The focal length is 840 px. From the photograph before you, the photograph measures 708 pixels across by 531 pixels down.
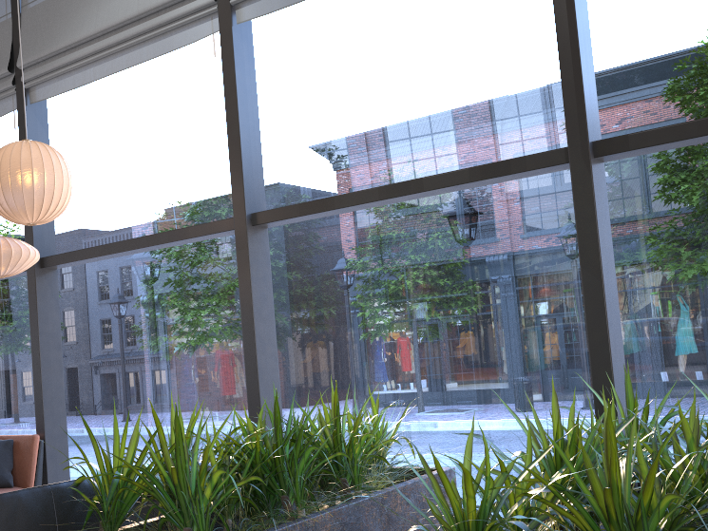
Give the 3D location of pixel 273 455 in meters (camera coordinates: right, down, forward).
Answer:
(-0.32, 0.76, 3.32)

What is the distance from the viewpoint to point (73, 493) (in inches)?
129

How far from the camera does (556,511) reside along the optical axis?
2238mm

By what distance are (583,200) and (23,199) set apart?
9.54 feet

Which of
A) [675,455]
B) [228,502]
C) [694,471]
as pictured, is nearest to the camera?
[694,471]

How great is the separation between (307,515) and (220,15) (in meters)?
3.24

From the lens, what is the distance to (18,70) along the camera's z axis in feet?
20.7

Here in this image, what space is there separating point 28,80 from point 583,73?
13.7 feet

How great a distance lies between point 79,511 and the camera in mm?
3270

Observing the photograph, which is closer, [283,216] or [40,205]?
[40,205]

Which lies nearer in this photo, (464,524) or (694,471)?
(464,524)

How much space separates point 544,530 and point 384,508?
48.8 inches

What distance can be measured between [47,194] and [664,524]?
3.59 meters

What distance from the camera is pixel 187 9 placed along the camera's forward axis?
532 cm

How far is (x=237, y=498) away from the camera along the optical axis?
304 centimetres

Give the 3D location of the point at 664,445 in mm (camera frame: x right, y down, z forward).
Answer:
(777, 450, 2127)

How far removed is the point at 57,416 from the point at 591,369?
13.3ft

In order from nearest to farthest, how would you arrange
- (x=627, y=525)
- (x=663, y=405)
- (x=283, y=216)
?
1. (x=627, y=525)
2. (x=663, y=405)
3. (x=283, y=216)

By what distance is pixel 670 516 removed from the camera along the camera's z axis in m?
2.38

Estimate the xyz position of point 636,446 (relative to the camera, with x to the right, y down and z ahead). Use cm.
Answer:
(76, 49, 230)

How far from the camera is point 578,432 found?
2.82 m

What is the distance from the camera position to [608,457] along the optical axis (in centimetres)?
212

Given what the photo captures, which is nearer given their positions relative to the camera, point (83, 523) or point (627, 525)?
point (627, 525)
